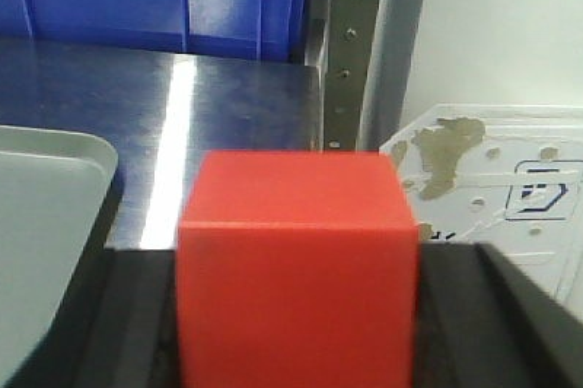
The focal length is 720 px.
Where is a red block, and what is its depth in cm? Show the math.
Location: (298, 248)
Endpoints: (178, 292), (414, 294)
Size in the image = √((414 - 178)² + (294 - 292)²) = 236 px
Actual size ≈ 3.3 cm
Distance = focal length · actual size / size in the image = 720 · 3.3 / 236 = 10.1 cm
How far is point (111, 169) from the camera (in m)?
0.466
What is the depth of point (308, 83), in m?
0.590
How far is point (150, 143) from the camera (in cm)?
51.1
